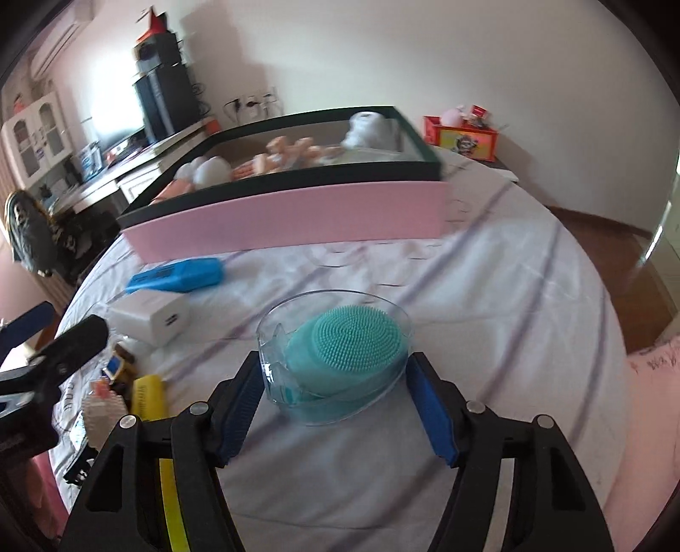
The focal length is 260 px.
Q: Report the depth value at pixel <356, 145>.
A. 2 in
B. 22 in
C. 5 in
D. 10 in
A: D
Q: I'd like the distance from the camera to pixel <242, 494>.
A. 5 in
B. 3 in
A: B
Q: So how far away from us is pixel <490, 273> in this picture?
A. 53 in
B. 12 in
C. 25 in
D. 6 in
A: D
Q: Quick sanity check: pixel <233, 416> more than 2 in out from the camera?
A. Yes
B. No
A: A
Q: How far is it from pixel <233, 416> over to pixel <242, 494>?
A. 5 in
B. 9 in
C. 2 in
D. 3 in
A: C
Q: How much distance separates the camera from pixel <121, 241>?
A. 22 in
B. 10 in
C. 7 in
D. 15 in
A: B
